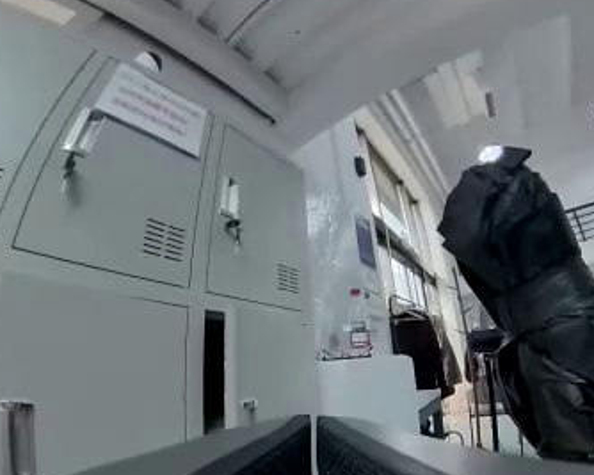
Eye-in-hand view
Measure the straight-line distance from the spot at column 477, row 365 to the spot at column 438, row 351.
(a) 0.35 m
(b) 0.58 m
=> a
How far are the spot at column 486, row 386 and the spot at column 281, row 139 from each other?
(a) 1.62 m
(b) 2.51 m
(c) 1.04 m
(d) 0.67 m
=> b
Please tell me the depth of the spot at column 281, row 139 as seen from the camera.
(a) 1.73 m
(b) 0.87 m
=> a
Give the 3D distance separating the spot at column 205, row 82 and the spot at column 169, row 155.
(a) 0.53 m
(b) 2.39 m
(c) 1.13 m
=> c
